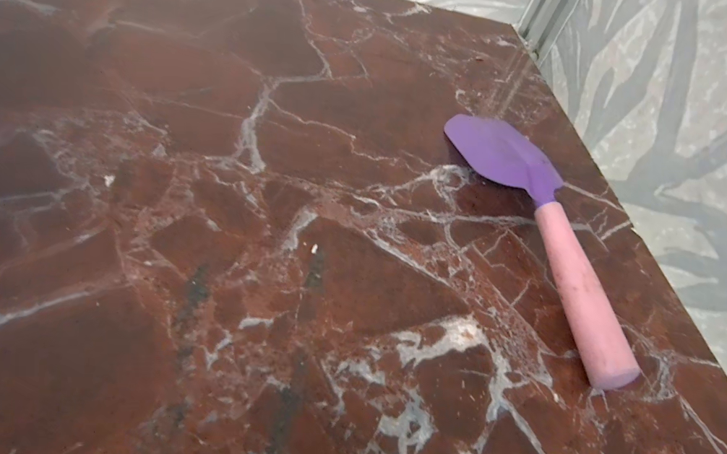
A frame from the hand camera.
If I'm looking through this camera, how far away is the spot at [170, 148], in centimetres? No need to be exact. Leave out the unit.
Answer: 27
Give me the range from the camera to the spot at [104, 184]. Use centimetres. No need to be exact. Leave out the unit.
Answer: 25
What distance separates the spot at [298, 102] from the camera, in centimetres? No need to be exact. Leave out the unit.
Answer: 33
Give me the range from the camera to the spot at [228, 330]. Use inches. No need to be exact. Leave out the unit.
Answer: 9
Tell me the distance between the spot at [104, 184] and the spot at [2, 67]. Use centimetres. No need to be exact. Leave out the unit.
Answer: 9
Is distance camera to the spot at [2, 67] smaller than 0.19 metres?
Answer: No.
